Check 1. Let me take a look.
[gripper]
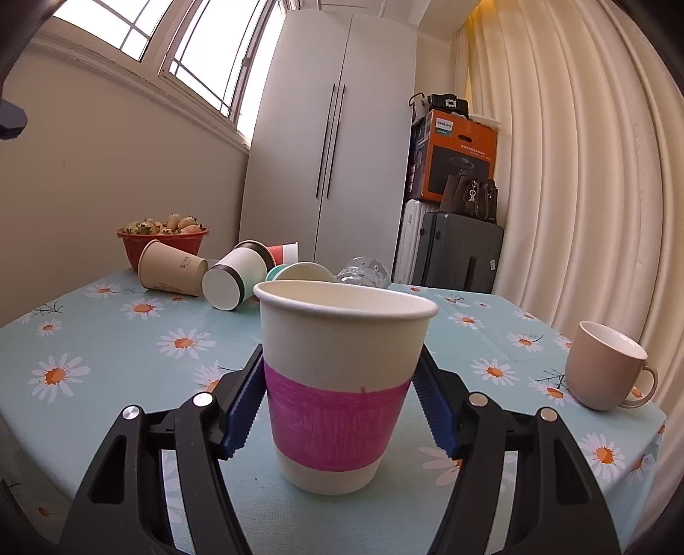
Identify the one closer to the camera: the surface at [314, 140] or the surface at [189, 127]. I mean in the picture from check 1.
surface at [189, 127]
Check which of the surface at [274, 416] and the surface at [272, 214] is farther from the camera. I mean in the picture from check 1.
surface at [272, 214]
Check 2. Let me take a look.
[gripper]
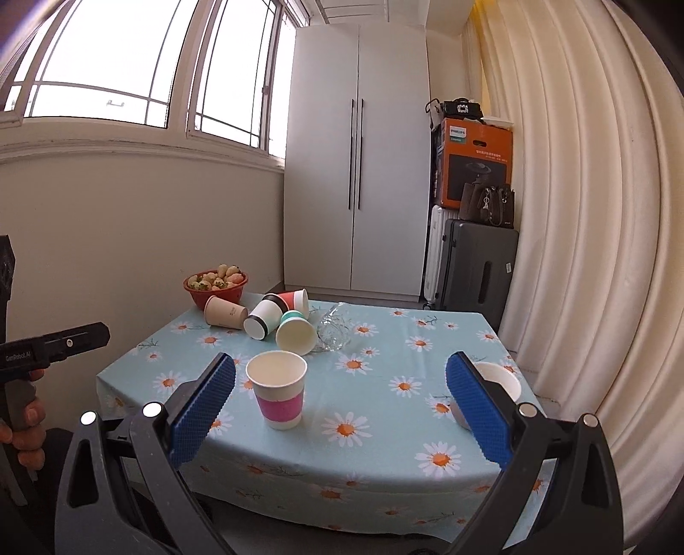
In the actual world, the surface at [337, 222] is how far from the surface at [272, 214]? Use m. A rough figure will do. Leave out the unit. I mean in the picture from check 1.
0.4
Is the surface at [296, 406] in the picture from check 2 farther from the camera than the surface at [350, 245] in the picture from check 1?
nope
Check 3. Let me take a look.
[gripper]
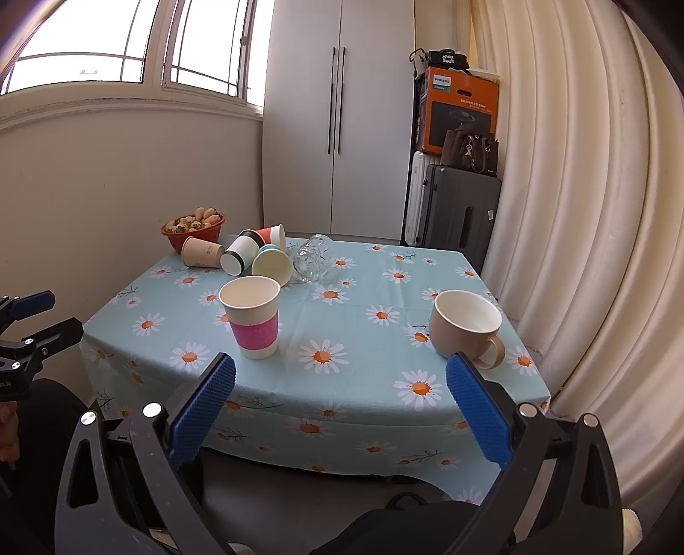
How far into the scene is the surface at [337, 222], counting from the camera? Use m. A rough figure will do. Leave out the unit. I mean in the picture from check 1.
1.6
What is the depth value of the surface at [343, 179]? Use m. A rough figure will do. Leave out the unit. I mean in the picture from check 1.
1.5
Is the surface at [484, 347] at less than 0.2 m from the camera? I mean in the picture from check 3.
nope
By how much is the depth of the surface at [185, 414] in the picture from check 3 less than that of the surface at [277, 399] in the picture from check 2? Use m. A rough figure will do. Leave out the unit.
0.2
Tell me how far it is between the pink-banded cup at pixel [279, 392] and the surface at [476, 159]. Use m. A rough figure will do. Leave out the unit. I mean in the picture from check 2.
1.5
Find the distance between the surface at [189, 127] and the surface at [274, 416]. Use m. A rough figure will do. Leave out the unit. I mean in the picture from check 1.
1.1
